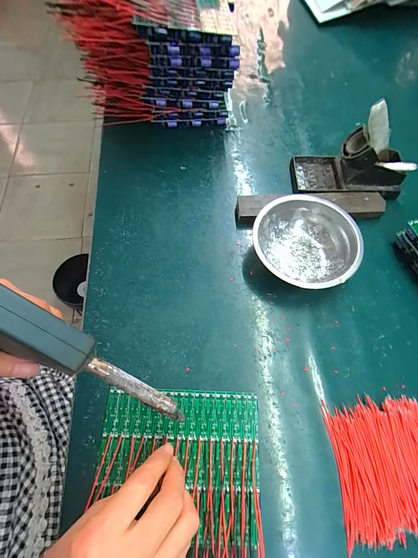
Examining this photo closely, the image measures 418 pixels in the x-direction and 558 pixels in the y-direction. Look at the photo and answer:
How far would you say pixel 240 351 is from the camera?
0.296m

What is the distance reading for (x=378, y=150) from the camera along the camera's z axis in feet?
1.254

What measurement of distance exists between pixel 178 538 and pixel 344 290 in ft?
0.993

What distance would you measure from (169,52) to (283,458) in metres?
0.491

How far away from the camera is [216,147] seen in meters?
0.443

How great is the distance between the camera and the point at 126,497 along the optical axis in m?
0.168

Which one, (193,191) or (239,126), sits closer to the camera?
(193,191)

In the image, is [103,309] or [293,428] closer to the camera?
[293,428]

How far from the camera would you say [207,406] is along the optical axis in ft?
0.841

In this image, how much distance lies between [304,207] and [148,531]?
36.2cm

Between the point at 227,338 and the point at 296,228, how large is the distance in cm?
18.1

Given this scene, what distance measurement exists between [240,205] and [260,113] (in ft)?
0.709

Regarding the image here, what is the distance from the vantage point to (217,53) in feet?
1.250

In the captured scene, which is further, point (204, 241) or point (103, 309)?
point (204, 241)

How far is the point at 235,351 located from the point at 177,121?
0.375 meters

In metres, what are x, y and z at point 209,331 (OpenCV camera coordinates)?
(0.001, 0.063, 0.305)

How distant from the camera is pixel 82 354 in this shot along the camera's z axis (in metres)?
0.185

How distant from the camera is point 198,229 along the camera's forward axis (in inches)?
14.67

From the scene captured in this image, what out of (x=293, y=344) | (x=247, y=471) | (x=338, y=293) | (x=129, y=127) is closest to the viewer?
(x=247, y=471)

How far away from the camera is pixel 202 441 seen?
0.241 m

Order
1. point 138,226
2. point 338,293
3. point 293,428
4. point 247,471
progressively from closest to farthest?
point 247,471 → point 293,428 → point 338,293 → point 138,226

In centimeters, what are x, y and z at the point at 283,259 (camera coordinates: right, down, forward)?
(9.8, -2.3, 35.0)

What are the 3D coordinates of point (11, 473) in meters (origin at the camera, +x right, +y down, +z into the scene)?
(-0.196, 0.194, 0.248)
